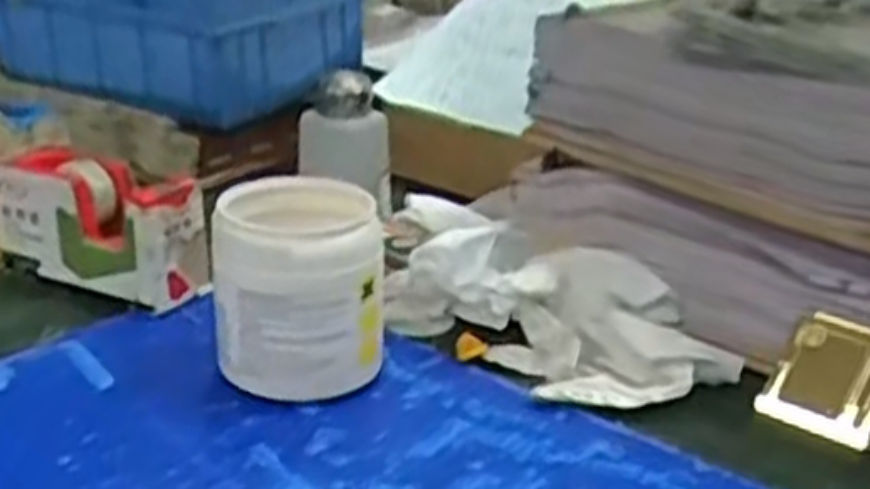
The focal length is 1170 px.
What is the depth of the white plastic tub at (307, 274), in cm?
67.2
